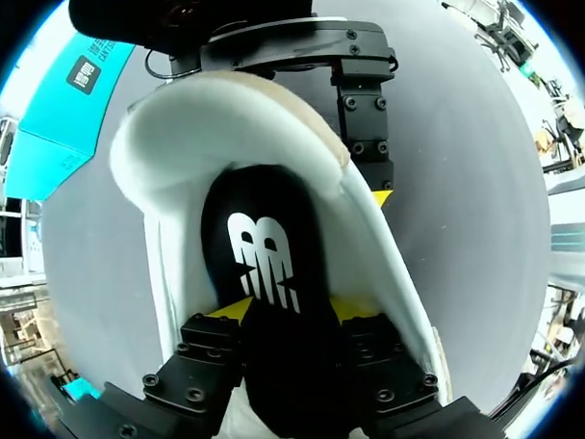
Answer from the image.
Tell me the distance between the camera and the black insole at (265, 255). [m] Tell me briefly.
Maybe 0.097 m.
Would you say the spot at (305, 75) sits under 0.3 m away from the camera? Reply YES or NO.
YES
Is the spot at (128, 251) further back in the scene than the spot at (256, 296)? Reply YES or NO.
YES
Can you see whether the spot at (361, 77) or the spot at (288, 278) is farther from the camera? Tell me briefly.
I'd go with the spot at (288, 278).
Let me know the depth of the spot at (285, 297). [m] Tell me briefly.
0.101 m.
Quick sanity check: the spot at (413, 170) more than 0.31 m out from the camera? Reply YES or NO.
NO
